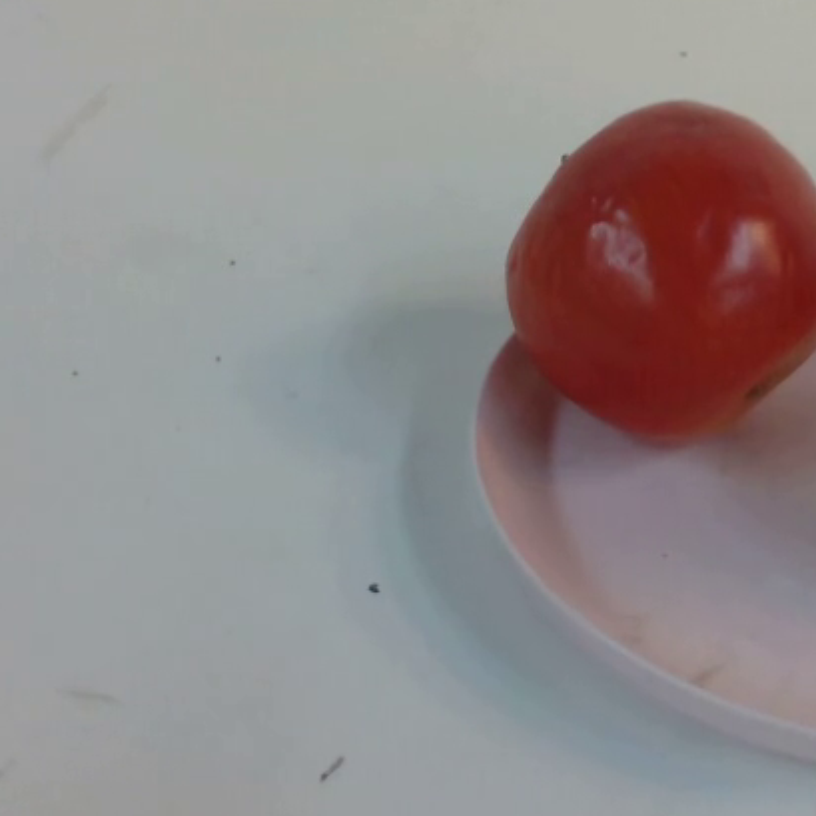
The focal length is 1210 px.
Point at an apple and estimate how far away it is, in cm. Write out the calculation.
Location: (675, 266)
Endpoints: (556, 387), (789, 154)
Apparent size = √((789 - 556)² + (387 - 154)²) = 330 px
Physical size ≈ 7.7 cm
Depth = focal length · physical size / apparent size = 1210 · 7.7 / 330 = 28.2 cm
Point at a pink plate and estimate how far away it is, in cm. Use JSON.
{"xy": [697, 587], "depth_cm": 28.7}
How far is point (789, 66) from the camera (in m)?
0.511
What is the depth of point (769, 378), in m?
0.293
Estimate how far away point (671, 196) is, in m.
0.274
